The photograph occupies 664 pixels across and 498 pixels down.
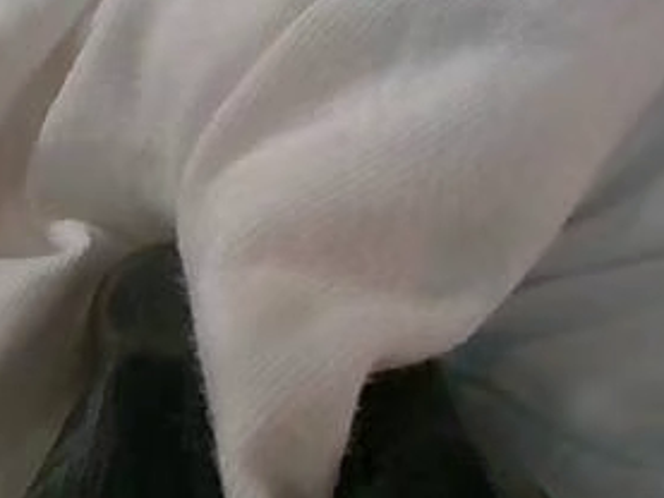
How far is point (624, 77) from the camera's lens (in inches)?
2.98

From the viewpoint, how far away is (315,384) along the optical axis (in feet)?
0.207

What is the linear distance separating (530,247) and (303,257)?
0.70 inches

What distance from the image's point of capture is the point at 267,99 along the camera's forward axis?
73 mm

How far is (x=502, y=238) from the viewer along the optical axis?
0.239ft

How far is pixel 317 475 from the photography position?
0.062 meters

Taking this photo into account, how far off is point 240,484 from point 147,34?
0.046 metres

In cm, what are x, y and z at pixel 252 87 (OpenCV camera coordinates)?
(-0.6, -1.2, 7.3)

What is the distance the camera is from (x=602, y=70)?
0.074 metres

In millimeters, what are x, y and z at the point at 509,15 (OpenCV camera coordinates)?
(12, -17, 71)

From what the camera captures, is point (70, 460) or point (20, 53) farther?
point (20, 53)

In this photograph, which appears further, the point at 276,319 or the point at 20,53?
the point at 20,53

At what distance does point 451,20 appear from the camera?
0.072 metres

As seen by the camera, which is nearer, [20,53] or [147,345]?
[147,345]

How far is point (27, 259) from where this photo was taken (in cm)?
8.7

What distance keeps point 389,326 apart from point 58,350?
0.104 feet

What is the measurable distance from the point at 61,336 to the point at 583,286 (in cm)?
4.6

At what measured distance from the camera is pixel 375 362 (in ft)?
0.220

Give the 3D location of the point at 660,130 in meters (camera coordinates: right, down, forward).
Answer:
(0.027, -0.010, 0.085)

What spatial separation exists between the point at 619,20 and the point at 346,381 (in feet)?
0.112

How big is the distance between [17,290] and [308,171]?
30mm
